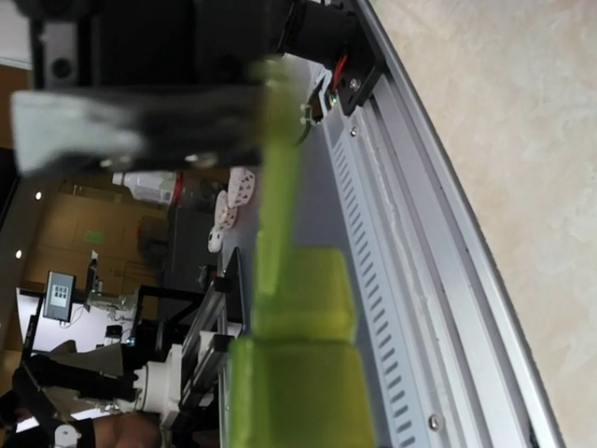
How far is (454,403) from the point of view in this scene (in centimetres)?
26.1

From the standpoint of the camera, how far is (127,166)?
111 millimetres

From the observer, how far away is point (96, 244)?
5779 mm

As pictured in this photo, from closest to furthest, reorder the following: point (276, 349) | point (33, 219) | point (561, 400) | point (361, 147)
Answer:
point (276, 349) < point (561, 400) < point (361, 147) < point (33, 219)

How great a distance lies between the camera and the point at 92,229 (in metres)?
5.818

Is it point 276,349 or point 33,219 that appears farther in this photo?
point 33,219

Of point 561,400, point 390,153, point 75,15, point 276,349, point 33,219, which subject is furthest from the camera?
point 33,219

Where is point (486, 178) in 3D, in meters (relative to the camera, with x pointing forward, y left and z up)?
(0.275, -0.116, 0.028)

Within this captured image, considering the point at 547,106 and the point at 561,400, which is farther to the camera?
the point at 547,106

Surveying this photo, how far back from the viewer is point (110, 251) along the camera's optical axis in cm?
582.2

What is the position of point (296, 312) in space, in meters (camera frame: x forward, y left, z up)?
(0.089, 0.000, -0.017)

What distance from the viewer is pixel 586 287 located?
19.8 cm

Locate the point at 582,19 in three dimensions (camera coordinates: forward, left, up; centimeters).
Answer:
(21.8, -15.3, 10.9)

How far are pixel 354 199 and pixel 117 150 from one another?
33.7 centimetres

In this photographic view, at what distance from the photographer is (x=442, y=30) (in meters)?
0.343

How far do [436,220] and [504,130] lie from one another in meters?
0.077

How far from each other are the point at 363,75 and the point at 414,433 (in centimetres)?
31.3

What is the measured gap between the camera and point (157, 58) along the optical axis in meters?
0.122

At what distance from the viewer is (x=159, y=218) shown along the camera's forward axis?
239.62 inches

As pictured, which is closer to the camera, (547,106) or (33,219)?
(547,106)

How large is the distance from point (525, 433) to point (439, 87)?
24.1 centimetres

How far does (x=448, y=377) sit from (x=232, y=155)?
216 mm

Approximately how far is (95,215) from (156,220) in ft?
2.597
